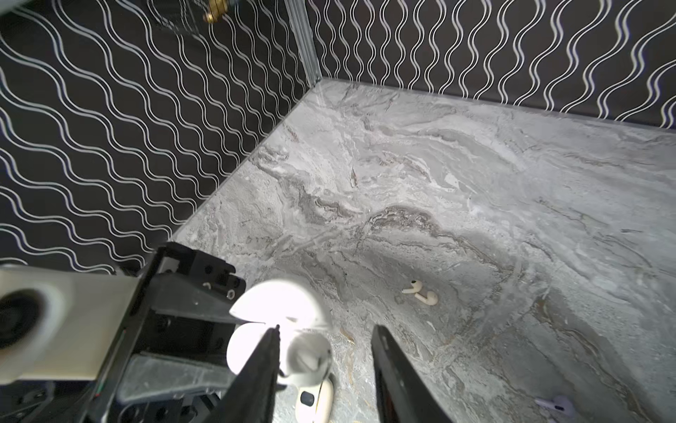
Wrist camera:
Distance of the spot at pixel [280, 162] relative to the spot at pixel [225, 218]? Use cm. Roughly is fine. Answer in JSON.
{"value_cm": 18}
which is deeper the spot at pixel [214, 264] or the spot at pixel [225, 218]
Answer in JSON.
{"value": "spot at pixel [225, 218]"}
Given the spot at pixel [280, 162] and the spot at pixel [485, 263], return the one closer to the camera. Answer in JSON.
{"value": "spot at pixel [485, 263]"}
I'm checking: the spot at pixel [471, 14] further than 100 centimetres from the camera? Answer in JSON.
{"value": false}
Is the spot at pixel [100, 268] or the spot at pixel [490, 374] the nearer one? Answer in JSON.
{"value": "spot at pixel [490, 374]"}
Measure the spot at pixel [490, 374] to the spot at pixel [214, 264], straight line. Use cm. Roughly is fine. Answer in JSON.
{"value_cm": 34}
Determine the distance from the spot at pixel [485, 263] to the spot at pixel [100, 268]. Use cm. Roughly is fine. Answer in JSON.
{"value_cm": 72}
